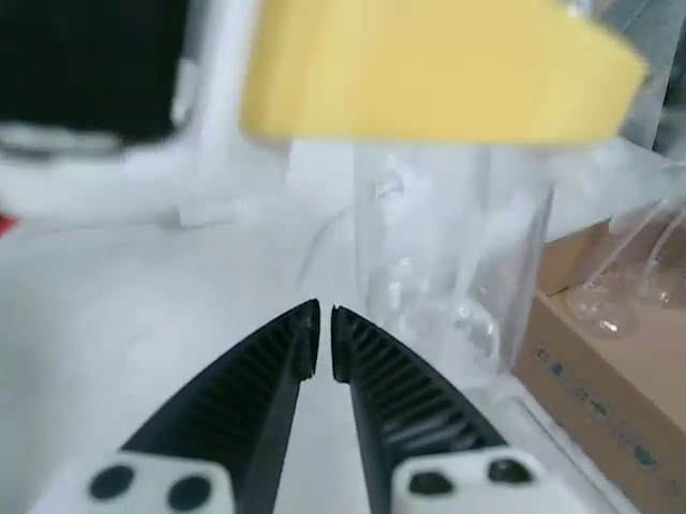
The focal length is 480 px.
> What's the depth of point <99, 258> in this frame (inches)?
12 inches
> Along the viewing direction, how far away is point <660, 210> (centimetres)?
27 centimetres
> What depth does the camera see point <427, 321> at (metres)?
0.27 metres
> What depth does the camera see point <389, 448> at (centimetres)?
8 centimetres
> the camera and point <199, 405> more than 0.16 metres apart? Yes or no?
no
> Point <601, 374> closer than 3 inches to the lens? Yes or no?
no
